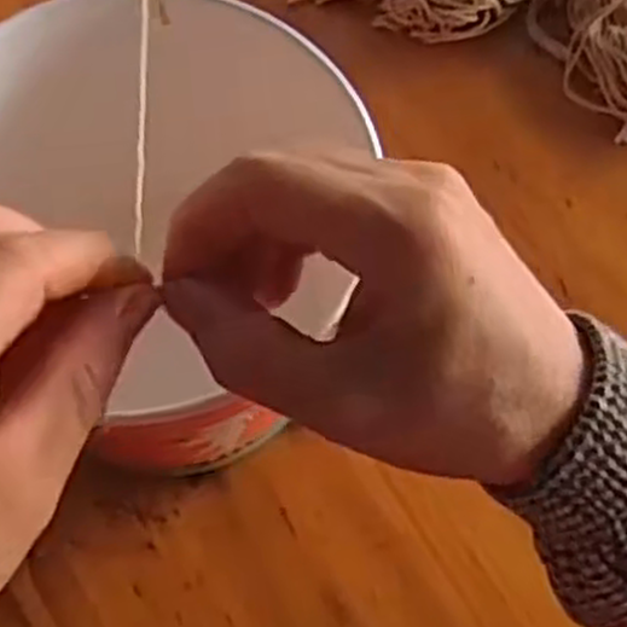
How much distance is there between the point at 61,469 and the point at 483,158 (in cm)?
30.8

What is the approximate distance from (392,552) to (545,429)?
0.18 meters

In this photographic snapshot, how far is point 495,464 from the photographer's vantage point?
0.23 m

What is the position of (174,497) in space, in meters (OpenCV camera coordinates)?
(-0.057, 0.076, 0.406)

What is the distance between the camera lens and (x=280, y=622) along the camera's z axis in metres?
0.39

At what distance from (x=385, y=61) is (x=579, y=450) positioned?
0.31 meters

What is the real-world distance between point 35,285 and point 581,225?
1.051ft

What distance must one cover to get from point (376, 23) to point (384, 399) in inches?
13.11

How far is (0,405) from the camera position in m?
0.22

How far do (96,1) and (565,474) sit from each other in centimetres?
22.9

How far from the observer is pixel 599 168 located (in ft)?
1.55

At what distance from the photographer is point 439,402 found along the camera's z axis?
0.22 meters

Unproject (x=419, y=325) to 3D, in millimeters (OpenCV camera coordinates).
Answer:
(24, 2, 215)

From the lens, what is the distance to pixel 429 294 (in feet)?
0.70

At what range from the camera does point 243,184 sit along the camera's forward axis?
0.727 ft

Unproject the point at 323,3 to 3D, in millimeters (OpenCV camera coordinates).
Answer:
(5, -171, 511)

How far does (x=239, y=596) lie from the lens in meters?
0.39

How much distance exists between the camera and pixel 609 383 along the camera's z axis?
0.779ft
